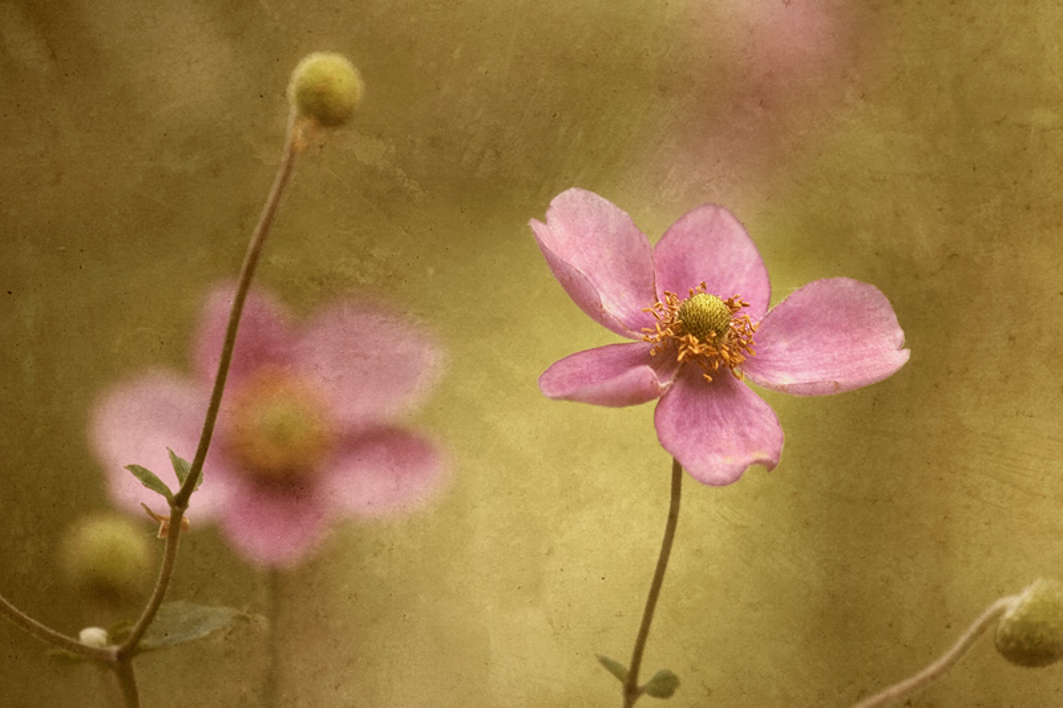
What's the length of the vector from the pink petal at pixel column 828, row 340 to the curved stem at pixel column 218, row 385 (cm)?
Roughly 10.1 centimetres in a straight line.
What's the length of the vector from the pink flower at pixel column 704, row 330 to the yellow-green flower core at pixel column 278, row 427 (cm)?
Roughly 7.7 centimetres in a straight line.
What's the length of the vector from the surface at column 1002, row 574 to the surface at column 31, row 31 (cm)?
Roughly 19.9 centimetres in a straight line.
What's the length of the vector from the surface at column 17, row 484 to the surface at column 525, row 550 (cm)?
Roughly 9.0 centimetres in a straight line.
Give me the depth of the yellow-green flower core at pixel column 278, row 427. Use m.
Roughly 0.315 metres from the viewpoint.
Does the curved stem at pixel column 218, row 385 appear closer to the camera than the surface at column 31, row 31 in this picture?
yes
